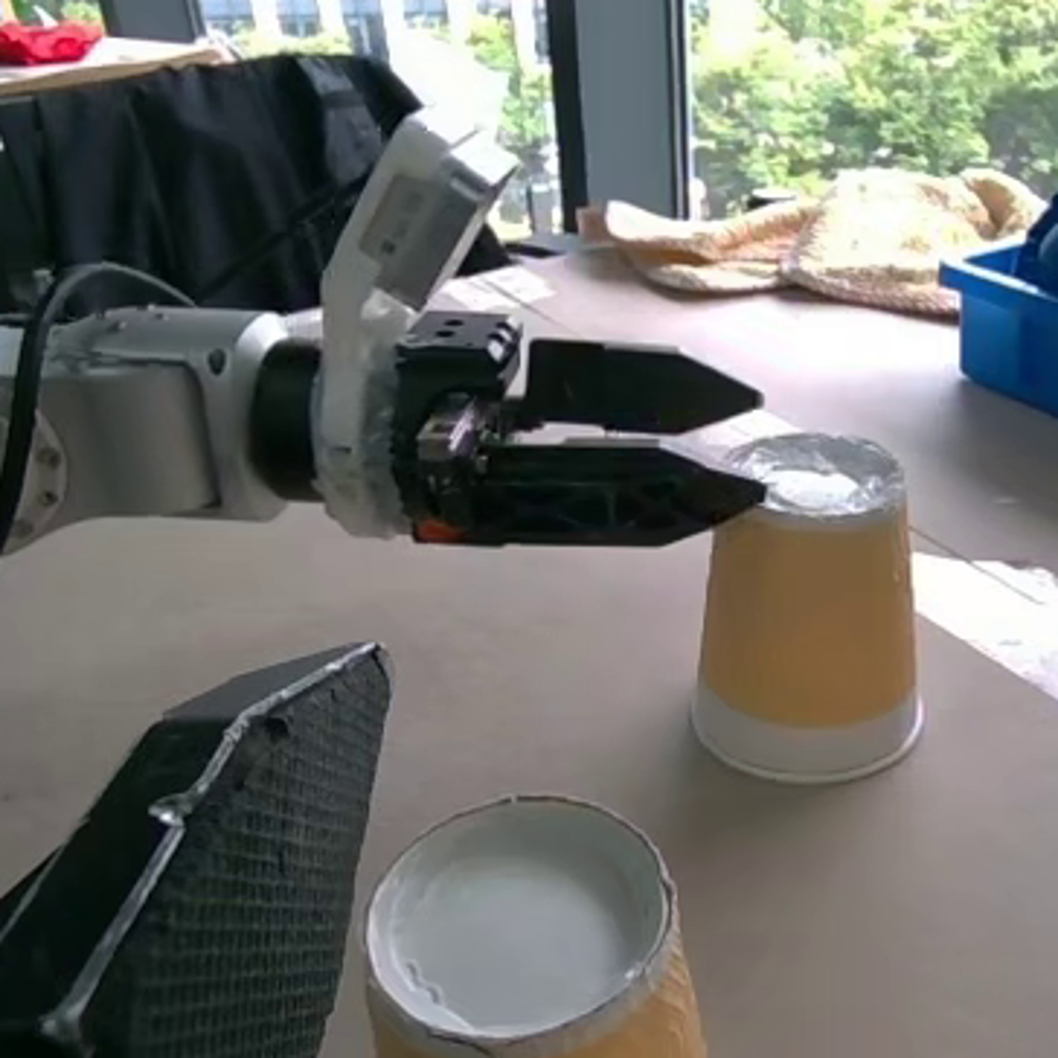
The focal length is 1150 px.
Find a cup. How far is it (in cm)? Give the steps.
Position in the image: (536, 1021)
Edges: (377, 1049), (694, 991)
Apparent size = sqrt((694 - 377)^2 + (1049 - 991)^2) = 322 px
Actual size ≈ 5.4 cm
Distance = focal length * actual size / apparent size = 1150 * 5.4 / 322 = 19.3 cm
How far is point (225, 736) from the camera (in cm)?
7.5
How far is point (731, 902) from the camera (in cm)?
30.0
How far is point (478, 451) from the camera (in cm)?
30.2
